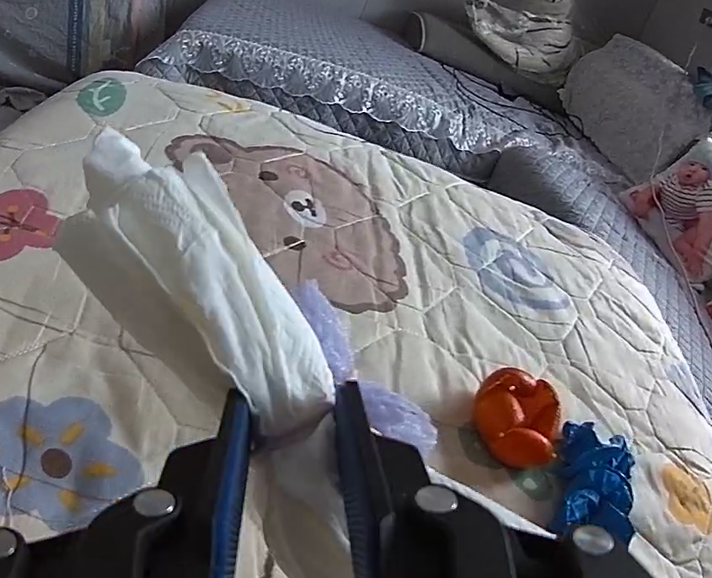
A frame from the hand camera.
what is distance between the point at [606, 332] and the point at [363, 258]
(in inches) 9.6 inches
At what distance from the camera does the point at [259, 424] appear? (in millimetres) 117 millimetres
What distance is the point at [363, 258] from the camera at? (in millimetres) 407 millimetres
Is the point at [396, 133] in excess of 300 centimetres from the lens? No
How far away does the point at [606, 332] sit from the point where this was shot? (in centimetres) 45.0 centimetres
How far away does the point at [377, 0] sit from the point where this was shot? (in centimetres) 198.9 centimetres
